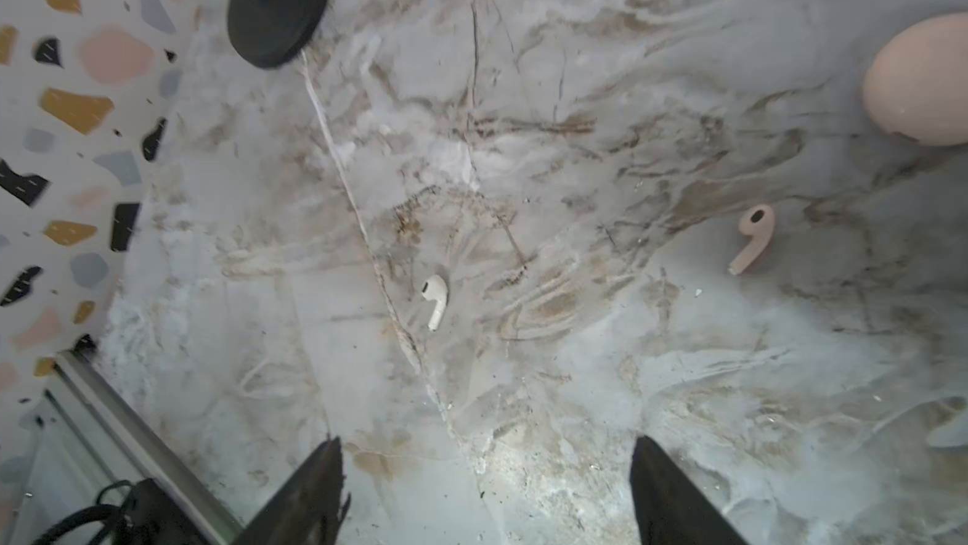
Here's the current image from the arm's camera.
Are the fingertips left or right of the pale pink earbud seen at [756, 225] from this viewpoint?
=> Left.
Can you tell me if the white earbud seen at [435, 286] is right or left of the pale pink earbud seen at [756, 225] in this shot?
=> Left.
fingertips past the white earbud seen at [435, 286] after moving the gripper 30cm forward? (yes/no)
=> Yes.
